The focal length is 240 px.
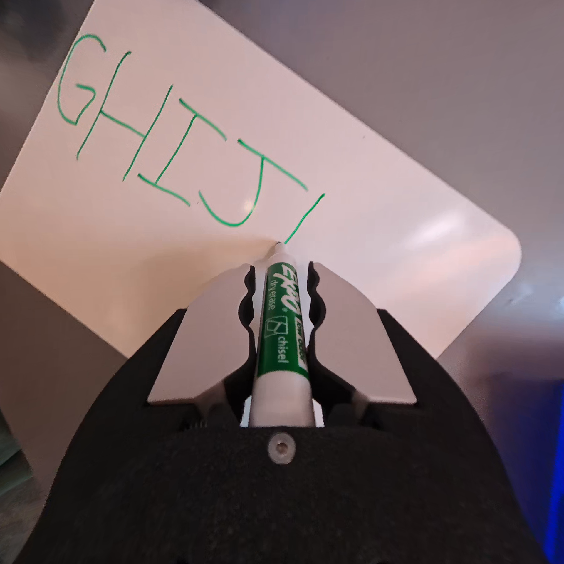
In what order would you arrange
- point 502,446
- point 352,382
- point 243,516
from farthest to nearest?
point 502,446
point 352,382
point 243,516

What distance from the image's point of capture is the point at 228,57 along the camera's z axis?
0.153 meters

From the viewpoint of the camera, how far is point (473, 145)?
0.469 feet

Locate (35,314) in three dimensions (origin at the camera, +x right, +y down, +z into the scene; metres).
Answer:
(-0.197, 0.026, 0.189)

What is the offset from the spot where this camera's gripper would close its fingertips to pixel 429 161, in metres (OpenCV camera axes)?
(0.092, -0.066, 0.002)

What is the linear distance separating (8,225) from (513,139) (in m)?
0.353

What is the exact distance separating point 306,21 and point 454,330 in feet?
0.708

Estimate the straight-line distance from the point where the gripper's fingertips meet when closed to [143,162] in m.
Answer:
0.125

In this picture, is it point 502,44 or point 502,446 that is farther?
point 502,446

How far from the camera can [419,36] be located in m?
0.140

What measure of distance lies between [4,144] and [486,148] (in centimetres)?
33.2

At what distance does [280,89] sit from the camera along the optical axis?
0.498 feet

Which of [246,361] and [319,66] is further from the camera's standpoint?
[319,66]

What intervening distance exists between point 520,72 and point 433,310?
0.146m

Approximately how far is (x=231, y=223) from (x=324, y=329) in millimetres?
111

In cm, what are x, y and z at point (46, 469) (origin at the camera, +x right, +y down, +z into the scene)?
(-20.4, 16.2, 20.5)

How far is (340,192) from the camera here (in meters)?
0.154

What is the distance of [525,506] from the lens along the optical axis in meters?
0.161

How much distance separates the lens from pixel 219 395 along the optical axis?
0.066m

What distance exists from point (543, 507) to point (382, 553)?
0.753ft

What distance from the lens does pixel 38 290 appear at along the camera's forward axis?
0.186 m

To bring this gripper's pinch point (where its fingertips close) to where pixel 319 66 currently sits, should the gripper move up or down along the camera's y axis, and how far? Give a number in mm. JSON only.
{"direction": "up", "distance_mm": 126}

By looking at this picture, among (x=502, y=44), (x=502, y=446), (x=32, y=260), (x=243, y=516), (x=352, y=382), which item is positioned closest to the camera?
(x=243, y=516)

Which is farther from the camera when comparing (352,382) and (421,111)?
(421,111)

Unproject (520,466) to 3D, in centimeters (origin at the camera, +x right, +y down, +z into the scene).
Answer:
(16.0, 12.4, 15.9)

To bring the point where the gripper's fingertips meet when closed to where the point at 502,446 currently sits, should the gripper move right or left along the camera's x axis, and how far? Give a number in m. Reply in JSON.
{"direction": "right", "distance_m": 0.149}

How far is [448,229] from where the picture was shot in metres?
0.149
